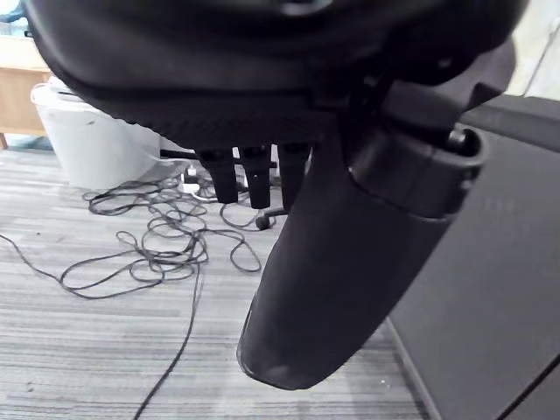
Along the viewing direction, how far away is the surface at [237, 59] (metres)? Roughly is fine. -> The surface at [237, 59] lies at roughly 0.05 m from the camera.
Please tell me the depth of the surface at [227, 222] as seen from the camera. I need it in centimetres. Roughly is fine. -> The distance between the lens and the surface at [227, 222] is 115 cm.
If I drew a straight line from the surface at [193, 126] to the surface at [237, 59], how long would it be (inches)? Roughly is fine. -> The real-world distance between the surface at [193, 126] and the surface at [237, 59] is approximately 1 in.
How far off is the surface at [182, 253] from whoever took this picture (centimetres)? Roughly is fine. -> In this image, the depth of the surface at [182, 253] is roughly 95 cm.
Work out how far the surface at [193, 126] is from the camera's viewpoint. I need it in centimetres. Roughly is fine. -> The surface at [193, 126] has a depth from the camera of 7 cm.
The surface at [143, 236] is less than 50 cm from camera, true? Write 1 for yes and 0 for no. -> 0
